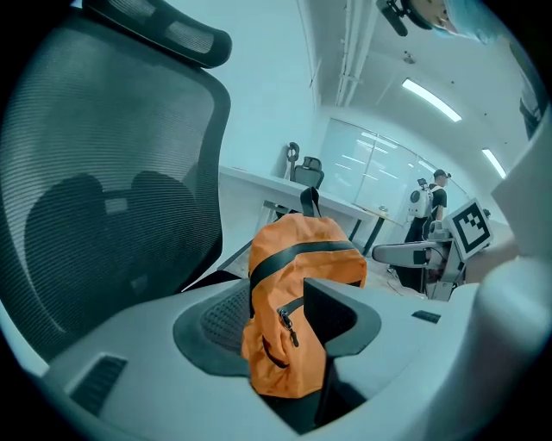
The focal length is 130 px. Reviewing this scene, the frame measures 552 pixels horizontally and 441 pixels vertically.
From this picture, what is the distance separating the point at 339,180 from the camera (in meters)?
2.682

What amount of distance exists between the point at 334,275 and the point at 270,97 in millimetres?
1015

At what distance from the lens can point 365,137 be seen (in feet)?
7.488

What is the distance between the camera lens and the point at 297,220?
0.554 ft

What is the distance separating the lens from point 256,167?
908 mm

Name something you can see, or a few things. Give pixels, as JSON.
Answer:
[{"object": "bag", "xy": [293, 259]}]

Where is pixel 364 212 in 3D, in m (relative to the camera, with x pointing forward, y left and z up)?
(0.313, -0.233, 0.017)

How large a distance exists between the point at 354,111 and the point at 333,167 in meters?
1.455

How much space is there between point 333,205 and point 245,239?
101.4cm

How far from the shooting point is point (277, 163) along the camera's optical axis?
126.4cm

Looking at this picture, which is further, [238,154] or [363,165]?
[363,165]

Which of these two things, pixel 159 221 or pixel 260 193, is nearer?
pixel 159 221

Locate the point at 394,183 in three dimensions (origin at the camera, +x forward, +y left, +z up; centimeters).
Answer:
(234.2, -267.9, 79.6)

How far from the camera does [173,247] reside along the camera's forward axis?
234mm

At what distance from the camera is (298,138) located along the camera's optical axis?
1643mm

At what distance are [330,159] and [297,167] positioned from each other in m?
1.243

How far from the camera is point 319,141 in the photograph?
2.545 meters
